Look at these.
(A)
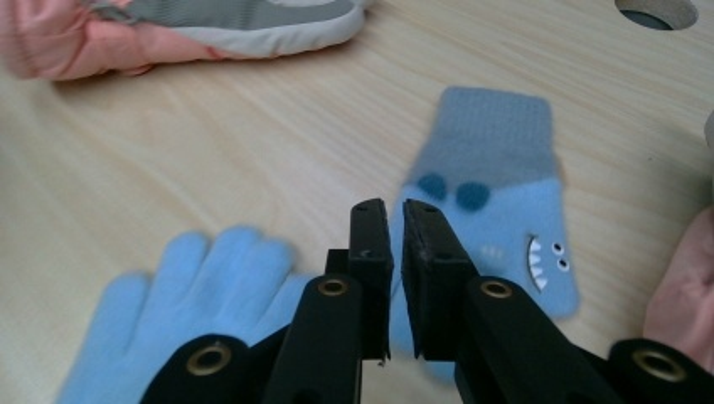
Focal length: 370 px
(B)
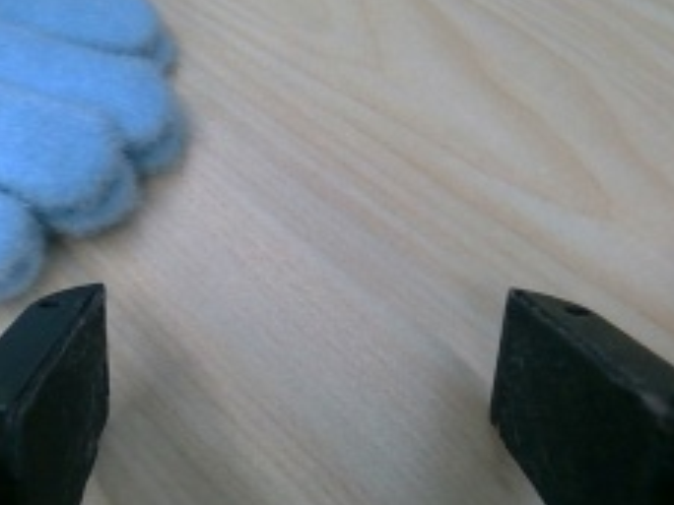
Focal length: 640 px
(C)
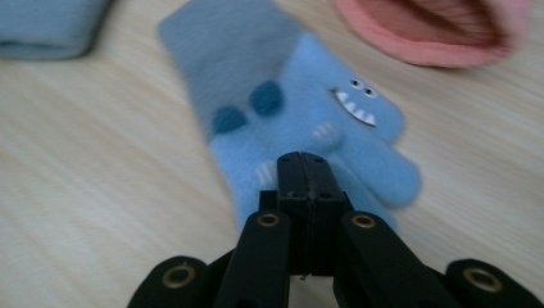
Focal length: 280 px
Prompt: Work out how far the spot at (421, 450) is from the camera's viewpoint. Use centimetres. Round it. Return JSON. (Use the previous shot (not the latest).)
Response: {"value_cm": 11}

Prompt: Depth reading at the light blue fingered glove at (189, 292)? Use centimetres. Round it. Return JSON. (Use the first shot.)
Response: {"value_cm": 15}

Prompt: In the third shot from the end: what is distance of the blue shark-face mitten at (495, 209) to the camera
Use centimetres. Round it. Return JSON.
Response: {"value_cm": 17}

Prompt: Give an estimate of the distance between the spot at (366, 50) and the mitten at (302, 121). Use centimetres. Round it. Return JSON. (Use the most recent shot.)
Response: {"value_cm": 6}

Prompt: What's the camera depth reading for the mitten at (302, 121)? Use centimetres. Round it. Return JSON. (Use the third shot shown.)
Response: {"value_cm": 11}

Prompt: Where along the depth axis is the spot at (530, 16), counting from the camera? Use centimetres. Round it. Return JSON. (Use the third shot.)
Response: {"value_cm": 14}

